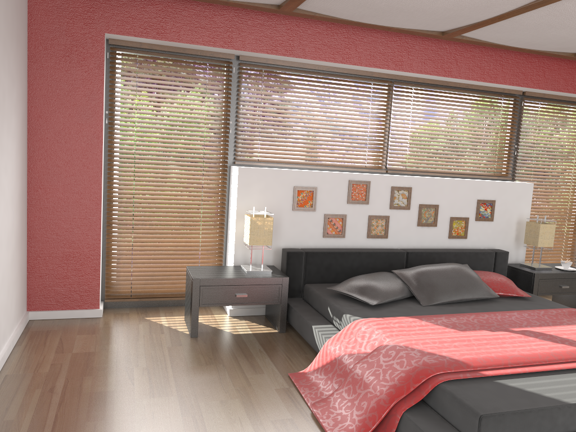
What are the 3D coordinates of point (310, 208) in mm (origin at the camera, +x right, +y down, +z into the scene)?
(188, -58, 4116)

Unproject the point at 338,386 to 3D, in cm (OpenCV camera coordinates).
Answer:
(27, 91, 267)

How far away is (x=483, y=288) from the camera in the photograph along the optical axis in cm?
378

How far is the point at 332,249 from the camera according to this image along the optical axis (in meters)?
4.08

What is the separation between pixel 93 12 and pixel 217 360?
8.43 feet

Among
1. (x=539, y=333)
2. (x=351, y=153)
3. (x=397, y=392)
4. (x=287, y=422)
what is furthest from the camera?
(x=351, y=153)

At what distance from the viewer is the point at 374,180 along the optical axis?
14.0ft

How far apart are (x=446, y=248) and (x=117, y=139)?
3017 millimetres

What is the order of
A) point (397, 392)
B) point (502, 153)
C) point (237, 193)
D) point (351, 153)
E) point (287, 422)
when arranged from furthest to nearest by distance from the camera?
point (502, 153) → point (351, 153) → point (237, 193) → point (287, 422) → point (397, 392)

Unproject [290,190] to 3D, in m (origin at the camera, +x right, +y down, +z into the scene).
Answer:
(0.02, -0.21, 4.05)

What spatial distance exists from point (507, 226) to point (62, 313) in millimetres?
3969

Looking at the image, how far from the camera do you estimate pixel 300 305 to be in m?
3.78

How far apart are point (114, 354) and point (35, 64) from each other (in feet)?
6.75

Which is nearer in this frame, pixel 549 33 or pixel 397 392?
pixel 397 392

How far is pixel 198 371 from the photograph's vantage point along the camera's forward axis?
9.72 ft

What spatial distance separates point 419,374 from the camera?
7.66ft

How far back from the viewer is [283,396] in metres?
2.72

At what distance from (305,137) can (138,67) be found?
1466mm

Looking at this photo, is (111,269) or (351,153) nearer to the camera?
(111,269)

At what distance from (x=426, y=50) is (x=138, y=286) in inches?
125

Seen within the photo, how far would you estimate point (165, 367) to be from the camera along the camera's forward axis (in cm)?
299

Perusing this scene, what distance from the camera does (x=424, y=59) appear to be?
4.39 meters

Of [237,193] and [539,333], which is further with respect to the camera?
[237,193]
